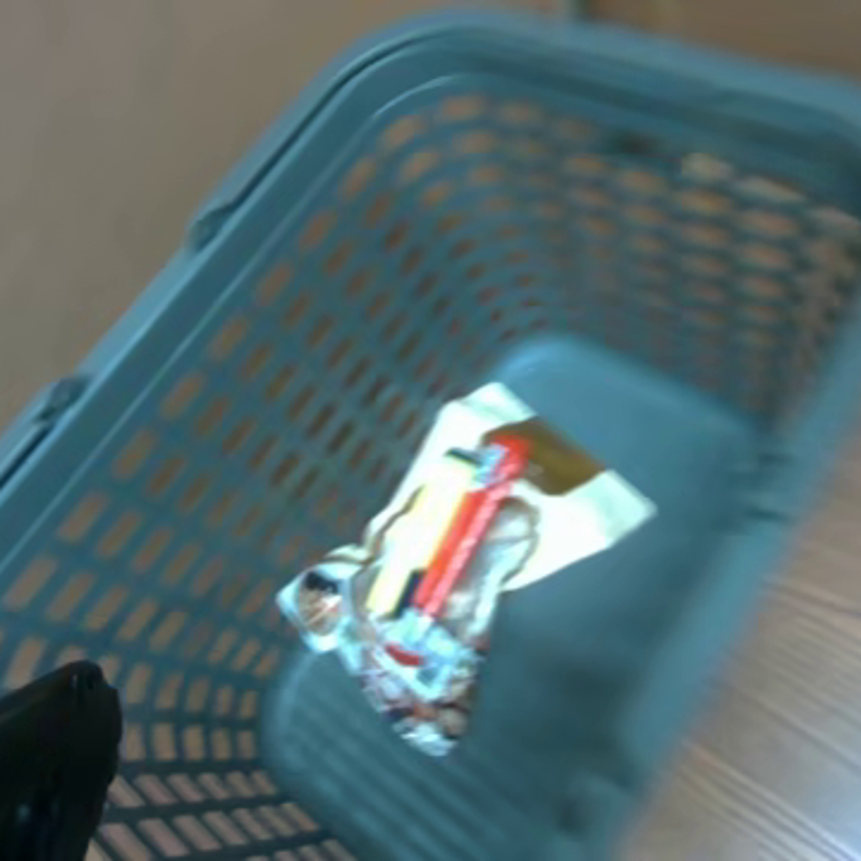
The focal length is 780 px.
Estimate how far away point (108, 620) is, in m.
0.386
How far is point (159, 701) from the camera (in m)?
0.425
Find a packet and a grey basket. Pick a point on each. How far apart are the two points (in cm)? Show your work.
Packet: pixel (510, 505), depth ≈ 49.6 cm
Grey basket: pixel (601, 216), depth ≈ 43.5 cm
Gap in the image plane ≈ 17.5 cm
Depth gap = 49.6 − 43.5 = 6.1 cm
Total distance = √(gap in the image plane² + depth gap²) = √(17.5² + 6.1²) = 18.5 cm
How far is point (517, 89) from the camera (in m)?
0.385
